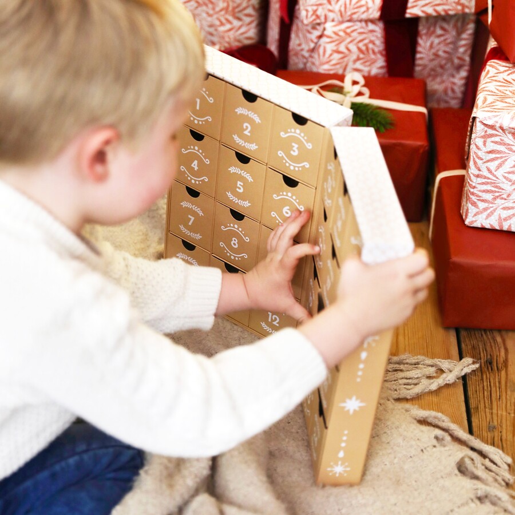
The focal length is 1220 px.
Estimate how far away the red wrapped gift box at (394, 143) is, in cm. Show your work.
Endpoints: (283, 70), (419, 221)
Physical size ~ 27.6 cm
Size in the image = sqrt((419 - 283)**2 + (221 - 70)**2) = 203 px
Depth = focal length * physical size / size in the image = 1220 * 27.6 / 203 = 165.9 cm
